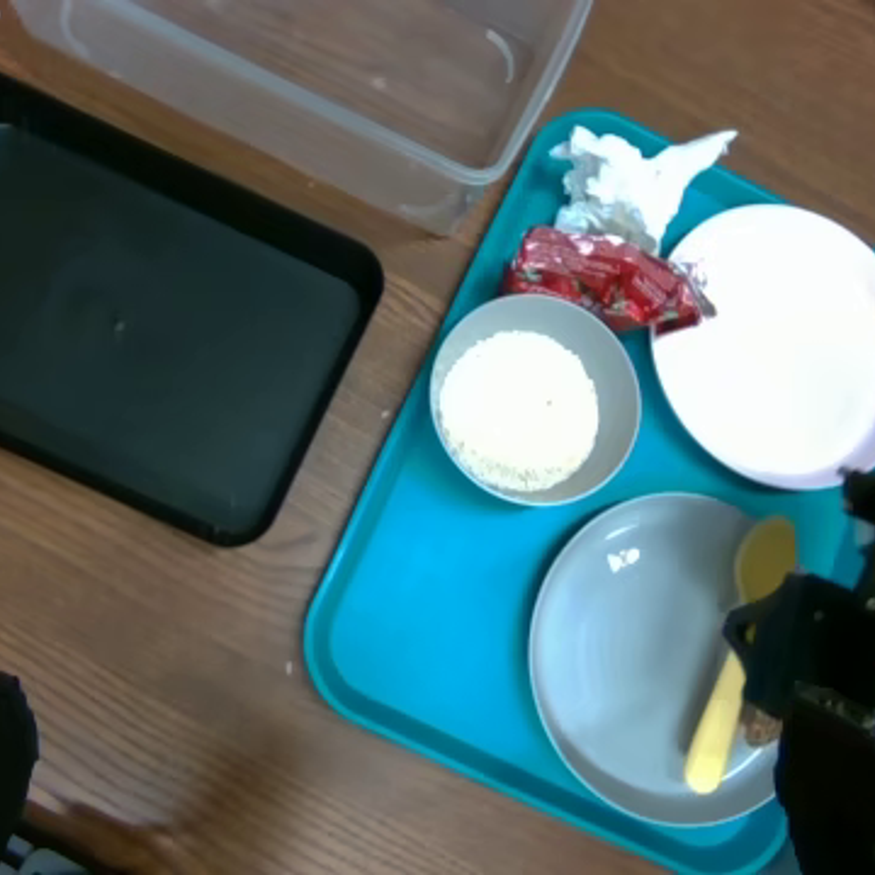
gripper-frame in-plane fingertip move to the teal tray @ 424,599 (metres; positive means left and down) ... -0.009, 0.210
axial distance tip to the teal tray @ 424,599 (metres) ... 0.297
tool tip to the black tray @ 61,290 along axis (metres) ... 0.378
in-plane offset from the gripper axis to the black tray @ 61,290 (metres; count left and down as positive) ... 0.201, 0.051
